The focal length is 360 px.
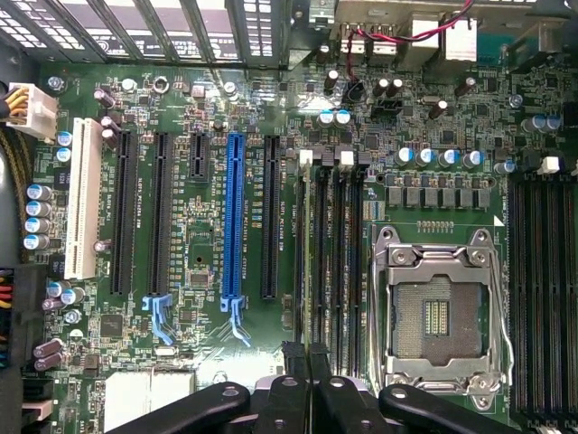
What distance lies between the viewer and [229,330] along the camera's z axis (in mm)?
199

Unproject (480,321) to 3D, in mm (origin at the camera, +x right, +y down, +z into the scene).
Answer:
(110, 57, 202)

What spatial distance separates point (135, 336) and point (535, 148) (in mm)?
257

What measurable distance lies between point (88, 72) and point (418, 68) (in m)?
0.192

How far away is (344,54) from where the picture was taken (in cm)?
19.8

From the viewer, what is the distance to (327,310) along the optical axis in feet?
0.655

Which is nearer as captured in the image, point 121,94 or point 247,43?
point 247,43

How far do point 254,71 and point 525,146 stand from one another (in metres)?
0.168

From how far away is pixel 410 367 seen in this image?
0.196 meters

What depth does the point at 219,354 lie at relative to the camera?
7.78 inches

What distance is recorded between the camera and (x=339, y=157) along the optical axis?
0.197 metres

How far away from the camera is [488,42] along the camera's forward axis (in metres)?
0.203

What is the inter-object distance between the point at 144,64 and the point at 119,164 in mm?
61

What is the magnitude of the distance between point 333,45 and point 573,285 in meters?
0.197

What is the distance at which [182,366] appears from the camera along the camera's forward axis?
19.6 cm

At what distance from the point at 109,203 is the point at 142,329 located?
7.3cm

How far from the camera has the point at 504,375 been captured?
20.0 centimetres

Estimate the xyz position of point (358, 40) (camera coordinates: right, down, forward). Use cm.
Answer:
(3.8, -10.0, 19.4)

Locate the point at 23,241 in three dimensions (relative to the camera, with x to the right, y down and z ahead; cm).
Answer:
(-14.7, 1.1, 19.5)

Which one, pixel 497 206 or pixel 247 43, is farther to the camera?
pixel 497 206
